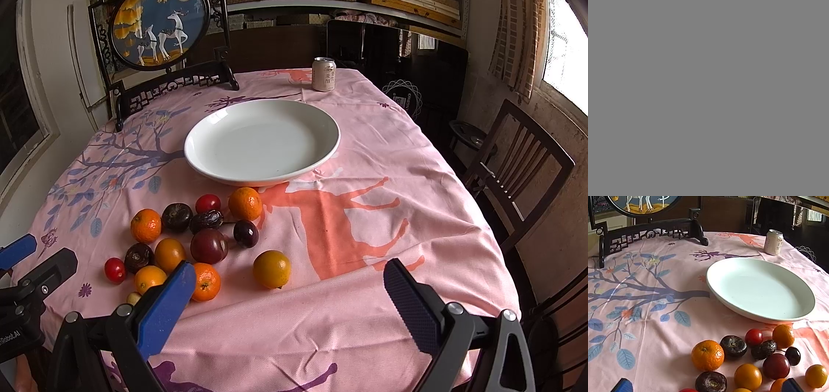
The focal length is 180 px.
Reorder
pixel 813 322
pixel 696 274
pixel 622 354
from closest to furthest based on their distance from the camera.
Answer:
pixel 622 354, pixel 813 322, pixel 696 274

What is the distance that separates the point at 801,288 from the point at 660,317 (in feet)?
1.122

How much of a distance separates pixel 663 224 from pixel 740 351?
53.9 centimetres

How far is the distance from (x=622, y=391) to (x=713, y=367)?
0.511 feet

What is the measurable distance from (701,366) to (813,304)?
28.0cm

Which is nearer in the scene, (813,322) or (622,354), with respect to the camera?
(622,354)

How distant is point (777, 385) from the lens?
0.197 m

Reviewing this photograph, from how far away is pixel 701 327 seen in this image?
31.2cm

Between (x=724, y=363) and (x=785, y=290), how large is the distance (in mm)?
273

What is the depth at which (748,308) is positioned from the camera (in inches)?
14.00

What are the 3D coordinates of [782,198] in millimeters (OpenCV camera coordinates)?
(590, -808, 1266)

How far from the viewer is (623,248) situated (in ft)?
1.927

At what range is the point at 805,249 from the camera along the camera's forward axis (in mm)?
1334

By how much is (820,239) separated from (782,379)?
149.4 cm

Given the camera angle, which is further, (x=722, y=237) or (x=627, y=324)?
(x=722, y=237)

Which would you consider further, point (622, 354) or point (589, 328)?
point (589, 328)

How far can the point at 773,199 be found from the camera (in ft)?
3.798

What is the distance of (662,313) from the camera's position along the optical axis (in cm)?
33.1

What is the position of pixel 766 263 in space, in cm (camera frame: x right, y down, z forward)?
(16.4, -9.2, 49.6)

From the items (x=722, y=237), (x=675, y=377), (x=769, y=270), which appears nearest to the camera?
(x=675, y=377)

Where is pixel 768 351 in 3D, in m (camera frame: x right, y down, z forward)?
(0.087, 0.081, 0.244)

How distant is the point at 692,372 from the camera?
23.6cm

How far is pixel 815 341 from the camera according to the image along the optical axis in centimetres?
30.0
